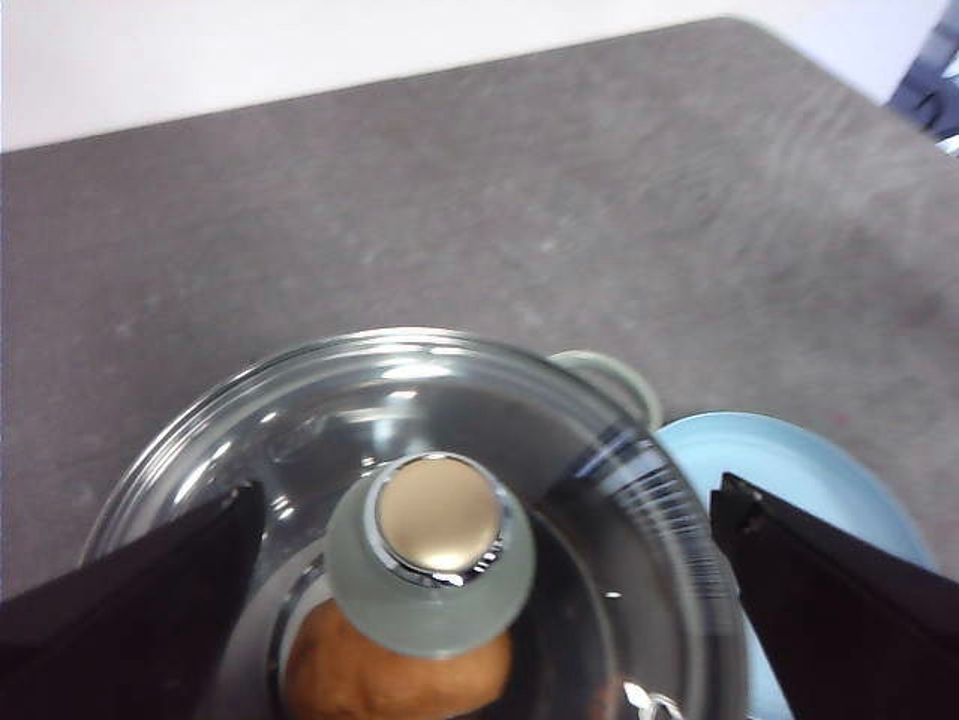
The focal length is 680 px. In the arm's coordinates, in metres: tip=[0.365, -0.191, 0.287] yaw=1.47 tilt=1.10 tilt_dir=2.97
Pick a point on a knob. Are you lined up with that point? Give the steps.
Knob: at (433, 551)
Going straight down, the gripper lands at: (442, 691)
Gap right in the image: about -0.007 m
Gap up in the image: about 0.028 m
Image right, in the arm's axes = (cos(yaw), sin(yaw)) = (cos(1.47), sin(1.47)) = (0.101, 0.995)
Image up, in the arm's axes = (-sin(yaw), cos(yaw)) = (-0.995, 0.101)
Move = gap right * image right + gap up * image up = -0.007 * (0.101, 0.995) + 0.028 * (-0.995, 0.101) = (-0.029, -0.004) m
Target = tip + move = (0.365, -0.191) + (-0.029, -0.004) = (0.336, -0.195) m
Length of the move = sqrt((-0.029)^2 + (-0.004)^2) = 0.029 m
Lined up (within 0.02 m)? 0.029 >= 0.02, so no
